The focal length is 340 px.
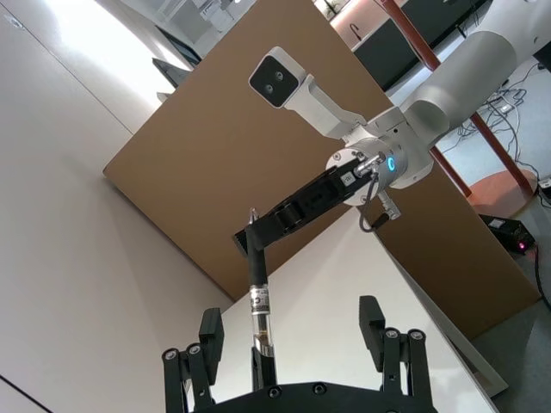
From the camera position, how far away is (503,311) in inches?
39.94

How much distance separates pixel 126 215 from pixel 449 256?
36.22 inches

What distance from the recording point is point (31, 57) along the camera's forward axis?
1119 millimetres

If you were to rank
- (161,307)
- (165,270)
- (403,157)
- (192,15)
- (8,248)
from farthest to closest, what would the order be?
(192,15), (165,270), (161,307), (8,248), (403,157)

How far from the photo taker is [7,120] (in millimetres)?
817

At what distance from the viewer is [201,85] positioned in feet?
2.719

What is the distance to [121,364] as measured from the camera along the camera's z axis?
615mm

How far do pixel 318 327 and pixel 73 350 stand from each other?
41.2cm

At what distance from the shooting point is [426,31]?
125.26 inches

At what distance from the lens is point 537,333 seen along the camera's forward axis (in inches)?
38.71

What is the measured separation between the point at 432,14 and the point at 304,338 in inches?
138.91

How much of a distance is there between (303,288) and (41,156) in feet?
2.325

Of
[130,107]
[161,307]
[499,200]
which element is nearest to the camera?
[161,307]

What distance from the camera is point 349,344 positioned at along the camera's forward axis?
47.5 centimetres

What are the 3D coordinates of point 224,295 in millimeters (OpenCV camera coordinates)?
(-164, 295, 1061)

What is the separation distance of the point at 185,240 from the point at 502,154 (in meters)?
1.431

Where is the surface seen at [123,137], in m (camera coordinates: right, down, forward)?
(-0.571, -0.239, 1.257)

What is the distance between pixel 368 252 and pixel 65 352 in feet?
1.841

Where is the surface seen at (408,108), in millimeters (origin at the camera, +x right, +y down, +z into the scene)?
(160, -112, 410)

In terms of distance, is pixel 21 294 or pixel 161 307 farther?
pixel 161 307

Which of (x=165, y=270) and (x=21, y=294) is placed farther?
(x=165, y=270)

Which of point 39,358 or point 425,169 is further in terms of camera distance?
point 39,358

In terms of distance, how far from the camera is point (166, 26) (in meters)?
3.139
